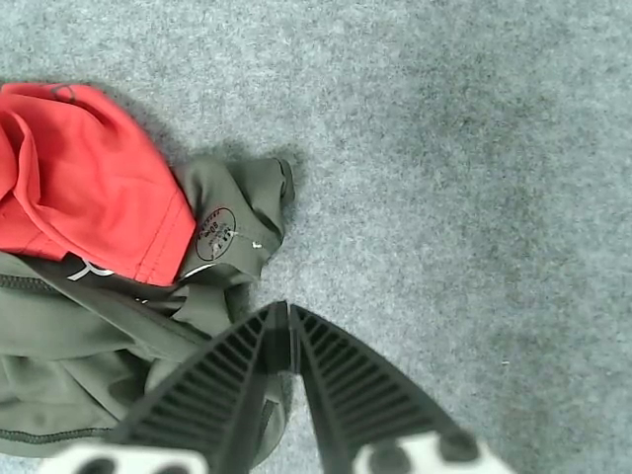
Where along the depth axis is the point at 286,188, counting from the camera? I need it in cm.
approximately 24.1 centimeters
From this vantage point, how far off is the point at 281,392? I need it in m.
approximately 0.265 meters
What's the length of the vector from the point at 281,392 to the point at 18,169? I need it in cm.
approximately 18.5 centimeters
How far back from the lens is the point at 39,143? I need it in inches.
approximately 9.1 inches
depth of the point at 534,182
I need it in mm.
approximately 249 millimeters
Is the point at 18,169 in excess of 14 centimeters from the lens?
yes
